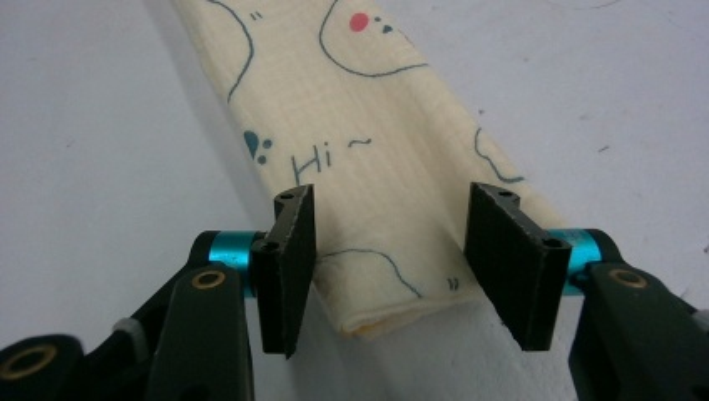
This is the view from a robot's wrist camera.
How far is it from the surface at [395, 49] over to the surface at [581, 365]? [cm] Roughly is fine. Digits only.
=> 12
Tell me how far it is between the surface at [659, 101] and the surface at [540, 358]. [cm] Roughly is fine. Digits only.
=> 11
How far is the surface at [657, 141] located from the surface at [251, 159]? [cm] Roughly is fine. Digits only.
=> 14
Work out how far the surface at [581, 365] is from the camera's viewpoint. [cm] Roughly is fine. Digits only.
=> 6
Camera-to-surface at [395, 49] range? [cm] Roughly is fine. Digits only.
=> 14
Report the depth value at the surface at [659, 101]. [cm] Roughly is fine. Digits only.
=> 14
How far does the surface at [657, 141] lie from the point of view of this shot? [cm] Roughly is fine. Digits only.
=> 13
